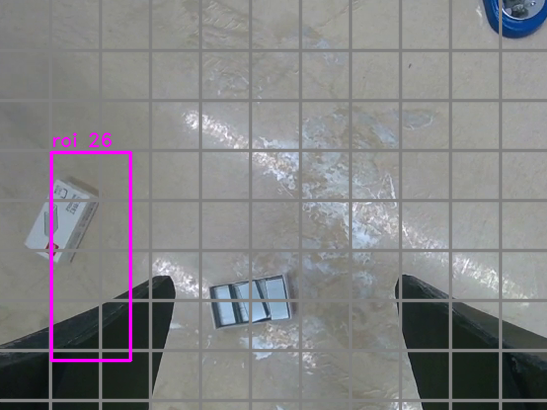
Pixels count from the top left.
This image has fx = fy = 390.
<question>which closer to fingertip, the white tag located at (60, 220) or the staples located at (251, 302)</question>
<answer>the staples</answer>
